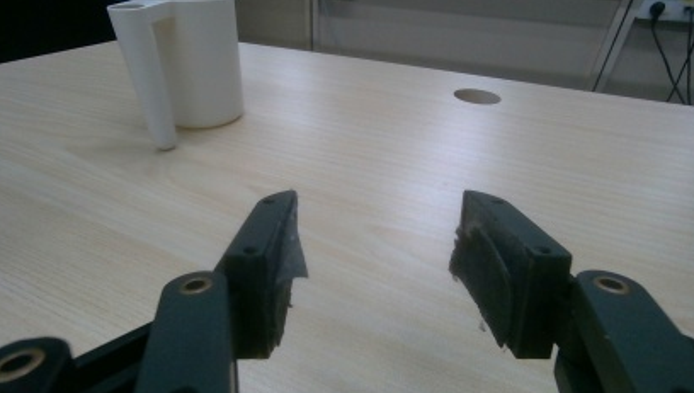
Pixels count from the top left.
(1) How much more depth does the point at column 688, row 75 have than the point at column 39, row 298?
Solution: Around 112.7 cm.
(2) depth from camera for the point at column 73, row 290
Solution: Around 16.8 cm.
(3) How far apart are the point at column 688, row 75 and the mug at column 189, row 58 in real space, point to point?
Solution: Around 169.0 cm.
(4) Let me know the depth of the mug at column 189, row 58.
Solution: Around 27.3 cm.
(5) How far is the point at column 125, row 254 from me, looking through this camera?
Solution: Around 18.8 cm.
